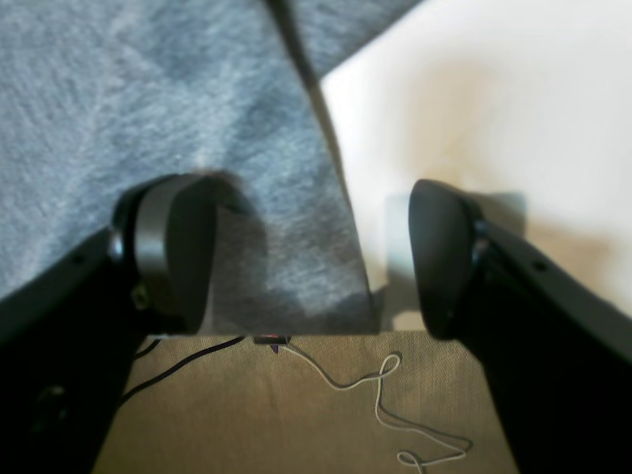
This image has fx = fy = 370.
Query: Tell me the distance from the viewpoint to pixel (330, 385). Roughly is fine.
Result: Somewhere near 997 mm.
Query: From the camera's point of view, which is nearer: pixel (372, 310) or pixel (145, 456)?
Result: Pixel (372, 310) is in front.
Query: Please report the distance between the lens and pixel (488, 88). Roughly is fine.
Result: Roughly 104 mm.
